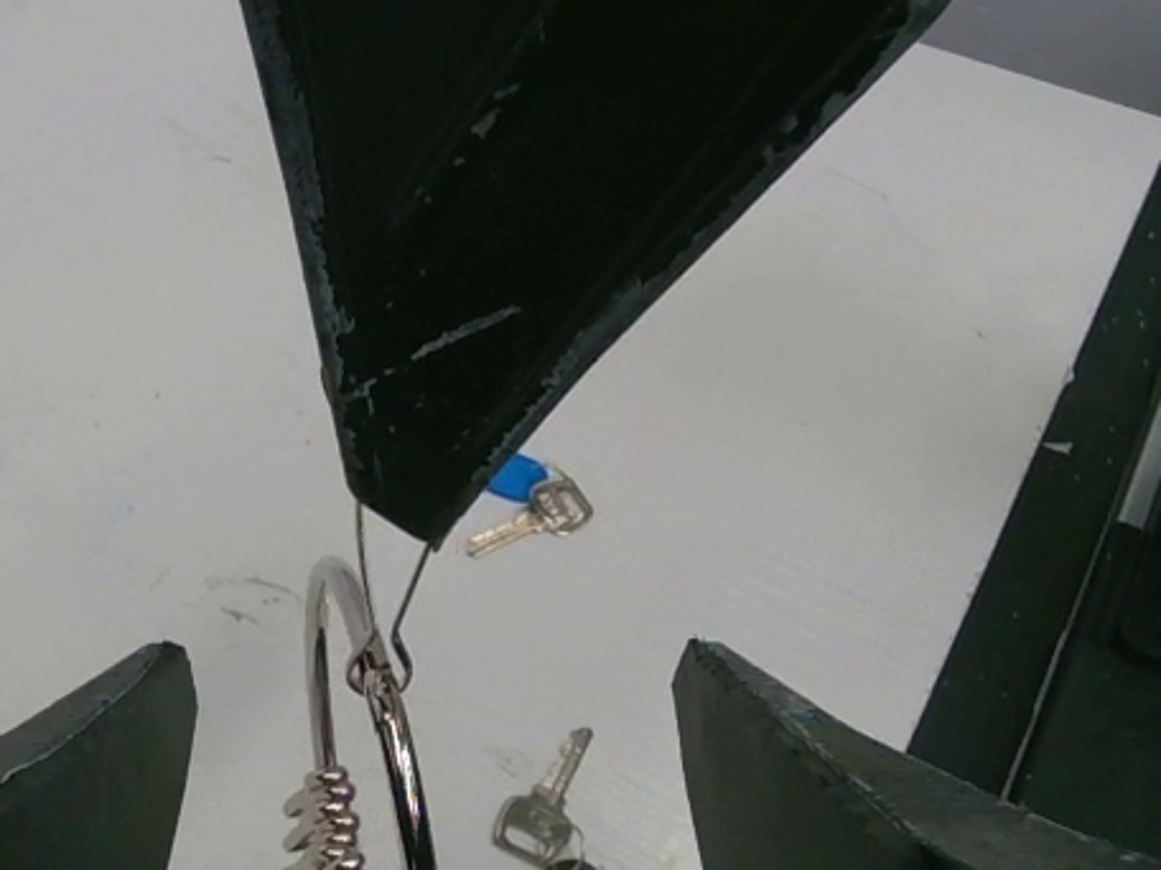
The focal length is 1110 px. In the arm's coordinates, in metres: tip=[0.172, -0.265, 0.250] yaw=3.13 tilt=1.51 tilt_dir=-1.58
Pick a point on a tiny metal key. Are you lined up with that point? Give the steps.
Tiny metal key: pixel (561, 510)
Going straight down, the gripper lands at: (439, 668)
Gap right in the picture: about 0.041 m
Gap up in the picture: about 0.194 m
Picture right, in the arm's axes = (cos(yaw), sin(yaw)) = (cos(3.13), sin(3.13)) = (-1.000, 0.012)
Picture up, in the arm's axes = (-sin(yaw), cos(yaw)) = (-0.012, -1.000)
Move = gap right * picture right + gap up * picture up = 0.041 * (-1.000, 0.012) + 0.194 * (-0.012, -1.000) = (-0.043, -0.194) m
New position = tip + move = (0.172, -0.265) + (-0.043, -0.194) = (0.129, -0.459) m
Distance to move = sqrt((-0.043)^2 + (-0.194)^2) = 0.199 m
Lined up (within 0.02 m)? 0.199 >= 0.02, so no
